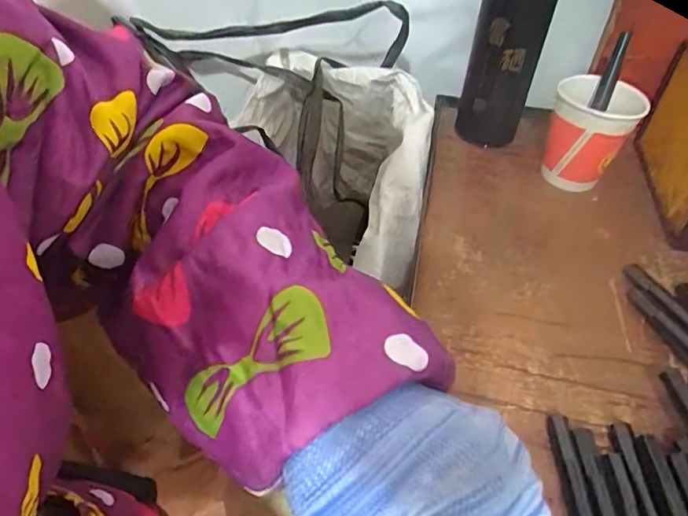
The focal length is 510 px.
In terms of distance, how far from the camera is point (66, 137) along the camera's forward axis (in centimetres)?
21.5

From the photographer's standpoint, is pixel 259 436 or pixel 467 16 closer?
pixel 259 436

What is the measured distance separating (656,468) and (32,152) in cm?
34.3

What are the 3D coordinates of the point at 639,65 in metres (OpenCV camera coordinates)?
(0.298, -0.194, 0.510)

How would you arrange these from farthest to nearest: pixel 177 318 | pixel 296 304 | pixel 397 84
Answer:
pixel 397 84 → pixel 177 318 → pixel 296 304

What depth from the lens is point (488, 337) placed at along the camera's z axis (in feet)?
1.161

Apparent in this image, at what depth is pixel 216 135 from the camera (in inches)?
9.36

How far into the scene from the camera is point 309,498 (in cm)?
16.0

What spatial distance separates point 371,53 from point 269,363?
489 mm

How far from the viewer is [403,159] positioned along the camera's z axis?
1.588ft

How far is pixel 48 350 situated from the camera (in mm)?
196

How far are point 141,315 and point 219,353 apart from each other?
0.047 metres

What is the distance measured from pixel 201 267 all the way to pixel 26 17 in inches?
4.79

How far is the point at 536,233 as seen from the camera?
0.440 metres

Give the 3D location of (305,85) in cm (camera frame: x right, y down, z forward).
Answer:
(-4.2, -18.8, 55.2)

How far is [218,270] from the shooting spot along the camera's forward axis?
0.196 m

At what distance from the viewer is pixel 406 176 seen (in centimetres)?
47.0

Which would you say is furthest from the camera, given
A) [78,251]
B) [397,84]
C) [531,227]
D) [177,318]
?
[397,84]

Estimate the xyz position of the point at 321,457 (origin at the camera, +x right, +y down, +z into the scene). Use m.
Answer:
(-0.007, 0.063, 0.161)

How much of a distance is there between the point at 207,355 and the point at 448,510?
10.0 cm

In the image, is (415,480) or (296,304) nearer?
(415,480)

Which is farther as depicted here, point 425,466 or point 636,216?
point 636,216

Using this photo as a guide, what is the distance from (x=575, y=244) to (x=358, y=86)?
0.885ft
